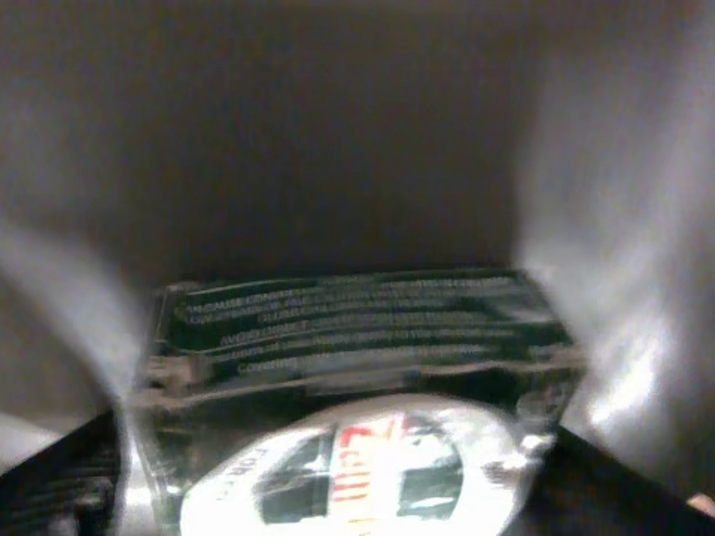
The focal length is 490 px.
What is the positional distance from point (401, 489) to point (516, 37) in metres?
0.066

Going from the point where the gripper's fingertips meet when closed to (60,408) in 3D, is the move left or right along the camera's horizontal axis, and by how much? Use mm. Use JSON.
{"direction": "left", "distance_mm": 45}

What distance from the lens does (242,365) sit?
0.209 feet

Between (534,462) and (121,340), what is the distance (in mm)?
70

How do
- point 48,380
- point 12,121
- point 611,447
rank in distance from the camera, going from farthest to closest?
point 611,447, point 48,380, point 12,121

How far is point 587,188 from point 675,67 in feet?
0.065

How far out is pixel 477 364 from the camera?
0.068m

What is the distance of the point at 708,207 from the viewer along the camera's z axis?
0.088 meters

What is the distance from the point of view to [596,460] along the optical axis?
0.075 metres

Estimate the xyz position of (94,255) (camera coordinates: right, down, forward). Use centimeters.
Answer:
(-4.0, -0.2, 7.0)

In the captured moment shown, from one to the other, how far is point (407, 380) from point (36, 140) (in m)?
0.059

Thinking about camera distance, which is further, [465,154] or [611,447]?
[611,447]

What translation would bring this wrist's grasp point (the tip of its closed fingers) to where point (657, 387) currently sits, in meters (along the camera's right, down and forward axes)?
(0.076, -0.007, 0.018)

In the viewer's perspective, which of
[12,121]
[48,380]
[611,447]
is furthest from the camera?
[611,447]

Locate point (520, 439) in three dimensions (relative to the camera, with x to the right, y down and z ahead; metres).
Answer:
(0.024, 0.026, 0.074)

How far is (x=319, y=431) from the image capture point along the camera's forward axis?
2.57 inches

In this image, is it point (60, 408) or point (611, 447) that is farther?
point (611, 447)

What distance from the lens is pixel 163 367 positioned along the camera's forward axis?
0.208 ft

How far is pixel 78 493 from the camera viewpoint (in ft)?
0.253

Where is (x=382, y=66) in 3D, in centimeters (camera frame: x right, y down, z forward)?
(0.3, -2.7, 6.5)

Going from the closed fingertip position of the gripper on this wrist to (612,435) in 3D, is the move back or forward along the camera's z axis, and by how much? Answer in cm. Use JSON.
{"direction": "forward", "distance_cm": 2.4}

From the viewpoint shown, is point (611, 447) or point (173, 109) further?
point (611, 447)

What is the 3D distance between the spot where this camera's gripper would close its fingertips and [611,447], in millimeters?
76

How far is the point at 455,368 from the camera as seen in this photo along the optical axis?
0.067 meters

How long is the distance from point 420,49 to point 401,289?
35mm

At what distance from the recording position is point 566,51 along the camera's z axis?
2.69 inches
